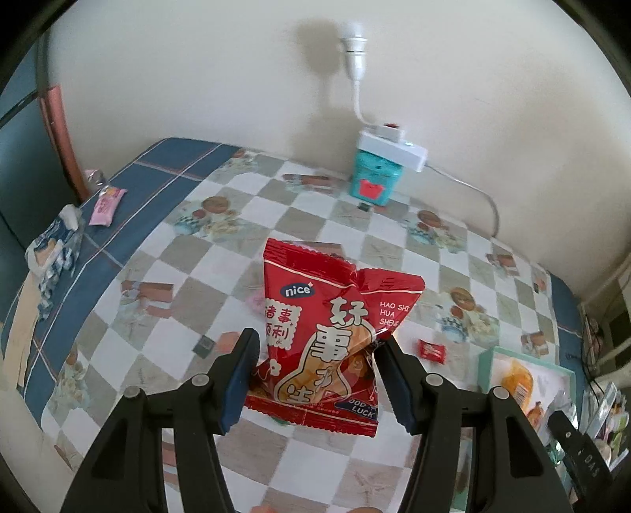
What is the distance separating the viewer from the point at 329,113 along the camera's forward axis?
382mm

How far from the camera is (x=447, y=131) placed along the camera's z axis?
0.326 metres

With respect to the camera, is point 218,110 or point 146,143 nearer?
point 218,110

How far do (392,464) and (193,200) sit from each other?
0.483 meters

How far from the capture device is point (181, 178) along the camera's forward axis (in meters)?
0.410

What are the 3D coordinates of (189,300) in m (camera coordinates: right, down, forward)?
(-0.157, 0.036, 0.275)

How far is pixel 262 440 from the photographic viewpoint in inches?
7.79

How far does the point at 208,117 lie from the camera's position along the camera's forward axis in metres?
0.451

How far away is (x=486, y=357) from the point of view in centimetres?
25.7

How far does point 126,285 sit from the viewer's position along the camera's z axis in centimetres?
26.8

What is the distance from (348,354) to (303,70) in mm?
463

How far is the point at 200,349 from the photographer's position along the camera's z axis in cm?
24.4

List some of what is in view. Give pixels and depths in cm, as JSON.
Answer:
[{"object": "small red candy", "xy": [432, 350], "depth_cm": 26.1}, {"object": "teal box", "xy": [373, 184], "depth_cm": 38.7}, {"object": "checkered tablecloth", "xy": [189, 300], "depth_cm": 27.5}, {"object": "white power strip", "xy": [392, 148], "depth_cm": 33.7}, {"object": "red peanut bag", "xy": [322, 336], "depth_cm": 8.7}, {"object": "mint-rimmed tray", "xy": [487, 367], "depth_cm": 24.4}]

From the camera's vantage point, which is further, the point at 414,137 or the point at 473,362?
the point at 414,137

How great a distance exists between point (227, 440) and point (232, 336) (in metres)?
0.119

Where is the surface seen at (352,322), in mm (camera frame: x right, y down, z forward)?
(14, 19, 88)

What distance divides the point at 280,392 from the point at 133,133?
2.923ft

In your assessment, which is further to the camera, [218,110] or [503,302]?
[218,110]
